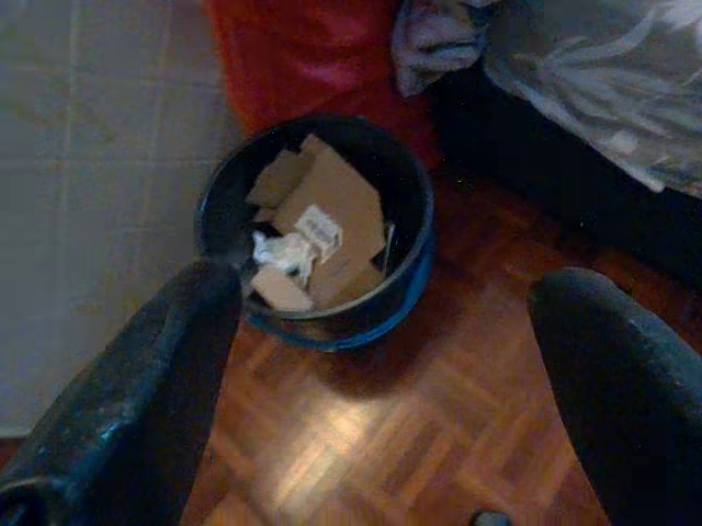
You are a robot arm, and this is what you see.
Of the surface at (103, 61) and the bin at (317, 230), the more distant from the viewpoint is the bin at (317, 230).
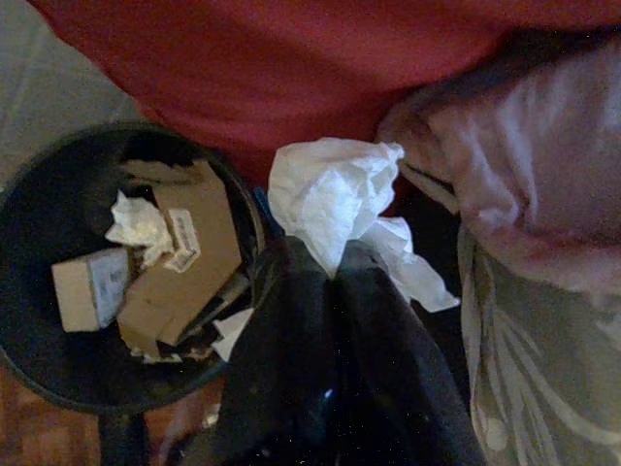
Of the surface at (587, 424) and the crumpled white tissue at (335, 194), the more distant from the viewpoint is the surface at (587, 424).
